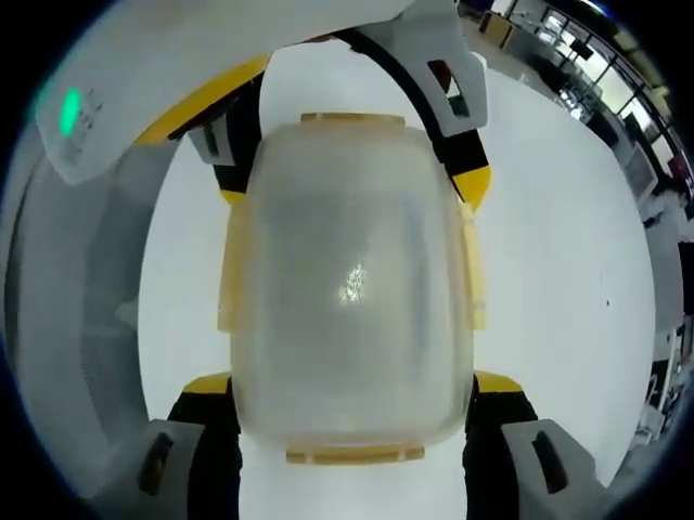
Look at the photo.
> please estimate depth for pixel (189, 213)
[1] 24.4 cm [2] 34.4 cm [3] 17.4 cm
3
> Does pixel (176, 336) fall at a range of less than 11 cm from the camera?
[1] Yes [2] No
2
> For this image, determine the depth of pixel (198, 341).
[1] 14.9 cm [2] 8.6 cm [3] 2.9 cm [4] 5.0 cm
1
